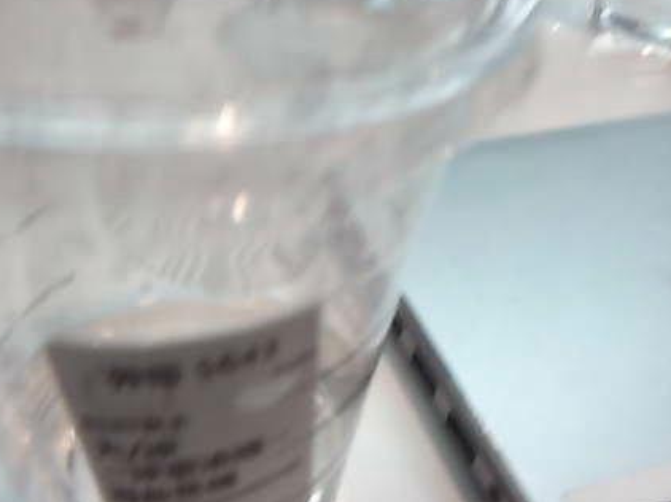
depth check: point (118, 364) beyond point (361, 315)?
No

Tell me how far into the scene point (118, 81) sits, measured from the camera. A rough figure will do.
Depth: 0.32 metres.

Need depth of point (557, 391) from the camera. A rough figure will do.
0.17 metres.

Is point (439, 321) less than 0.09 metres out from the lens?
No

Point (469, 223) — depth? A rough figure will do.
It's 0.22 metres away.

How far is point (299, 415) from where the picture was taken? A rough figure will do.
Maybe 0.10 metres.

